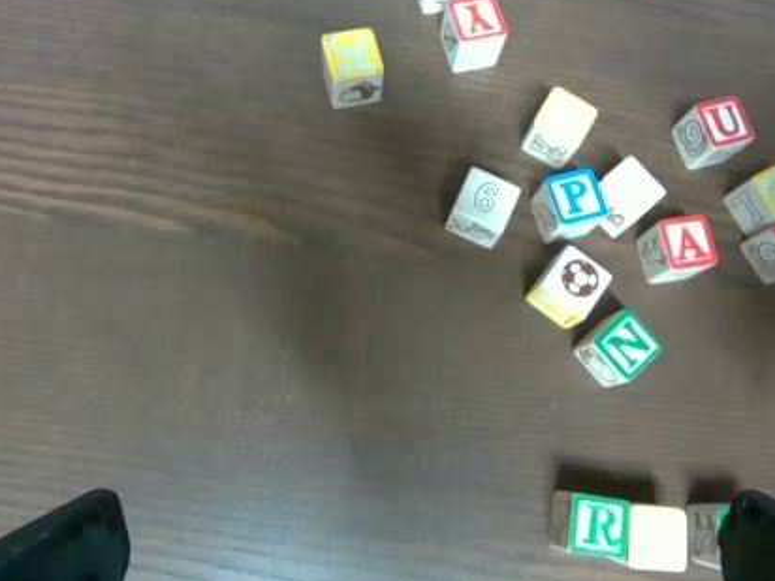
Input: Is it untrue that the pale yellow-faced cube @ (352, 66) is not right of the green-lettered stray cube @ (616, 350)?
Output: no
Input: Which side of the pale yellow-faced cube @ (352, 66) is the midpoint between the green-lettered stray cube @ (616, 350) and the pale yellow-faced cube @ (352, 66), right or left?
Output: right
